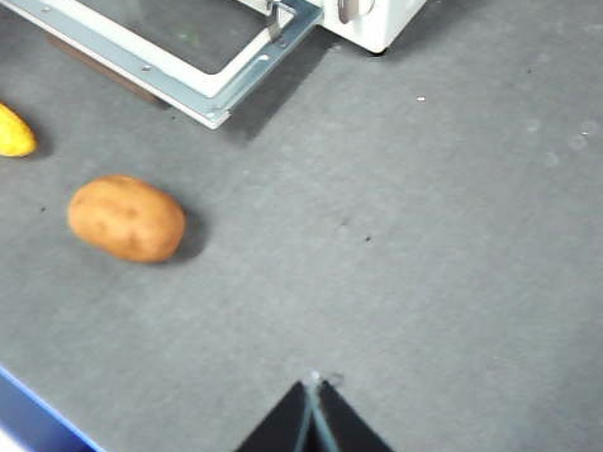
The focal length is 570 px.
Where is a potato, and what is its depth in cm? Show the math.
Pixel: (122, 215)
Opposite edges: (76, 193), (178, 242)
Span in the image = sqrt((178 - 76)**2 + (242 - 193)**2) = 113 px
True span ~ 8.5 cm
Depth = focal length * true span / span in the image = 570 * 8.5 / 113 = 42.9 cm
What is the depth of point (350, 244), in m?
0.478
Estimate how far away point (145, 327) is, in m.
0.449
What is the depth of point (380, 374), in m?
0.435
